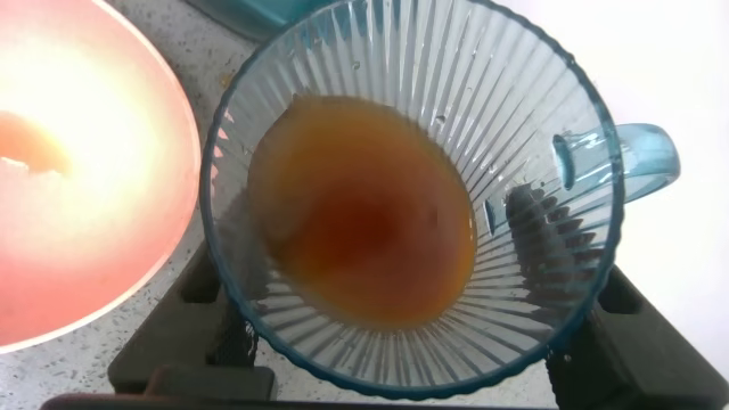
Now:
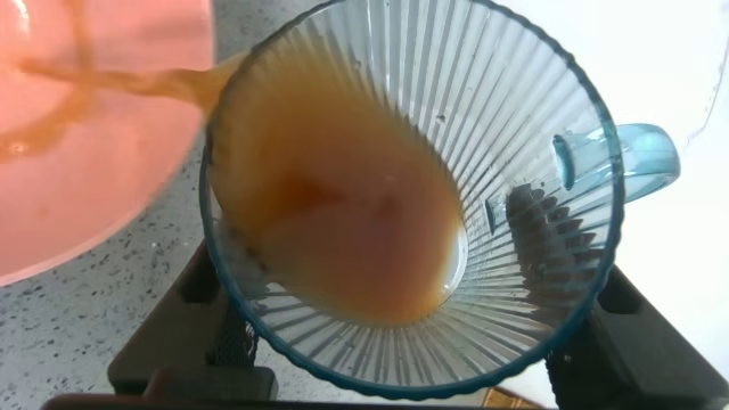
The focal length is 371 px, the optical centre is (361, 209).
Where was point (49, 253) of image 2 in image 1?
[98, 307]
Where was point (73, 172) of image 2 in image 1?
[123, 248]
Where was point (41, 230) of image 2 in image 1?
[98, 293]
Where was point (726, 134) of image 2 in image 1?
out of view
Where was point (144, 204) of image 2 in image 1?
[161, 261]
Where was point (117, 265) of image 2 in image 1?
hidden
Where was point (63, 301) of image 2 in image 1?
hidden
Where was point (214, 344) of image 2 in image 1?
on the gripper
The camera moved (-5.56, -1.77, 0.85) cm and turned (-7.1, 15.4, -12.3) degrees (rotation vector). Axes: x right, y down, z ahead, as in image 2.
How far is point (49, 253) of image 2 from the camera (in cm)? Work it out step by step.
Match in image 1: (98, 307)
Lens distortion: small
With the camera's turn undone = (98, 307) rotated by (7.1, -15.4, 12.3) degrees = (-100, 194)
Shift in x = -100 - 49 = -149 px
Pixels from centre = -100 - 361 = -461 px
Depth = (focal length × move right - pixels from centre × move ahead) / shift = (371 × (-5.56) - (-461) × 0.85) / (-149) = (-2062.76 - (-391.85)) / (-149) = -1670.91 / (-149) = 11.2 cm
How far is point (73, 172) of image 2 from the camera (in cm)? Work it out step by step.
Match in image 1: (123, 248)
Lens distortion: small
With the camera's turn undone = (123, 248) rotated by (7.1, -15.4, 12.3) degrees = (-51, 128)
Shift in x = -51 - 73 = -124 px
Pixels from centre = -51 - 361 = -412 px
Depth = (focal length × move right - pixels from centre × move ahead) / shift = (371 × (-5.56) - (-412) × 0.85) / (-124) = (-2062.76 - (-350.2)) / (-124) = -1712.56 / (-124) = 13.8 cm
